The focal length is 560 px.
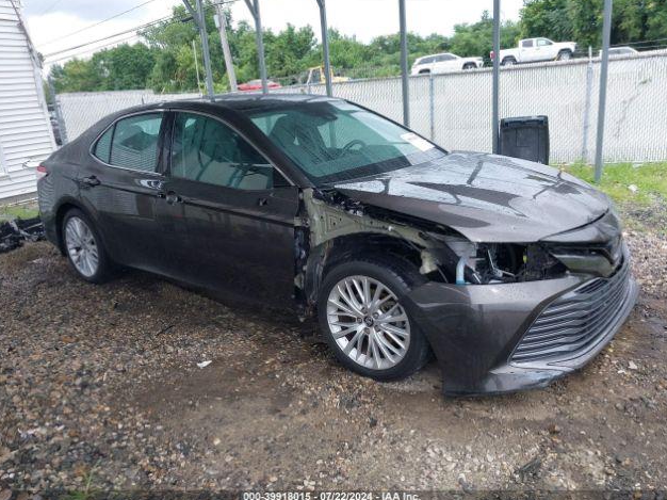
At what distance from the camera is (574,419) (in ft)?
9.28

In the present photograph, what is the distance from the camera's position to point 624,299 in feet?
10.9

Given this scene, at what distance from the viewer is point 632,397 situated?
9.76ft

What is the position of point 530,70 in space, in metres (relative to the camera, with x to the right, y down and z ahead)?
(3.89, -3.55, 11.16)

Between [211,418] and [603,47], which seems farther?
[603,47]

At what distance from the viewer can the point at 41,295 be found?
5.04 metres

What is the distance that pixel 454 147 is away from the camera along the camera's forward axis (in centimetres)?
1255

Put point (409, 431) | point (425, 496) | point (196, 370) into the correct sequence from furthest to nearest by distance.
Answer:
1. point (196, 370)
2. point (409, 431)
3. point (425, 496)

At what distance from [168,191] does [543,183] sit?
8.26 feet

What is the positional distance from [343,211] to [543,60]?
97.2 ft

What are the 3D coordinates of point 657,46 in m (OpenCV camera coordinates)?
(16.49, -10.34, 28.61)

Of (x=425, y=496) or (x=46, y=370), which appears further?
(x=46, y=370)

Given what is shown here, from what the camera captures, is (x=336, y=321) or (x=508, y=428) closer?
(x=508, y=428)

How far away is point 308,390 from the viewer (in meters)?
3.23

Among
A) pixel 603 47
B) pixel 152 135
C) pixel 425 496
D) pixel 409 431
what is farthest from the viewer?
pixel 603 47

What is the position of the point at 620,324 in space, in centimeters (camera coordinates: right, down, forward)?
(162, 42, 318)

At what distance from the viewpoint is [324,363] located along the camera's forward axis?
3.51 m

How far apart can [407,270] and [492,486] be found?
109cm

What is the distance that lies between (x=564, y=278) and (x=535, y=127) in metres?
4.55

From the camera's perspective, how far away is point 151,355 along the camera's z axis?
3.78m

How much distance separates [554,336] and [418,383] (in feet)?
2.70

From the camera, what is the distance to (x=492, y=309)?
8.80ft

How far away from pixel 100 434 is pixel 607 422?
8.43ft
